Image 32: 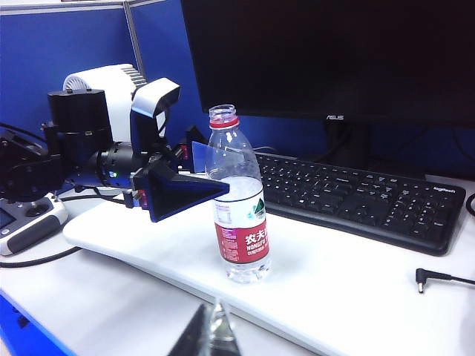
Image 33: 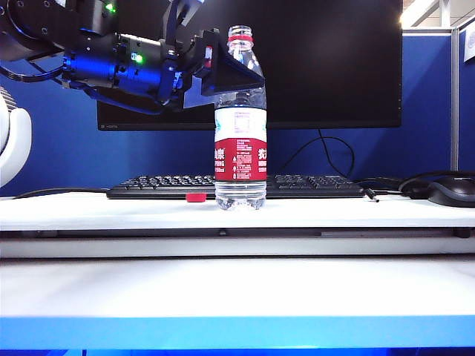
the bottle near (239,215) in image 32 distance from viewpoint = 0.38m
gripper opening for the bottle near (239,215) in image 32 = 0.05m
